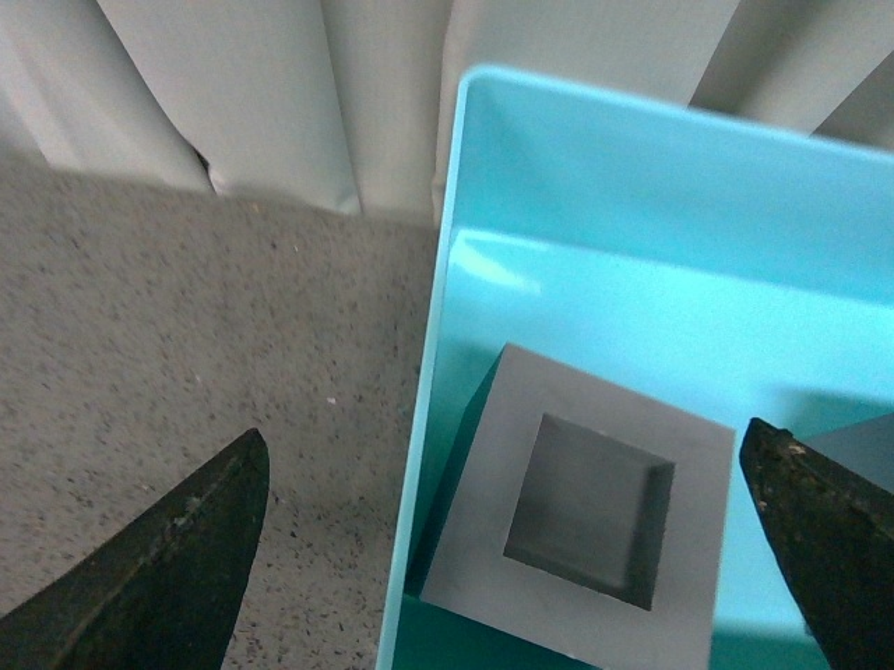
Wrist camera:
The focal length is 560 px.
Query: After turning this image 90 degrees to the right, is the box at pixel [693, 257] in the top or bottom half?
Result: bottom
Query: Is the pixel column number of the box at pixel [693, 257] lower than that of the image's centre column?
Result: no
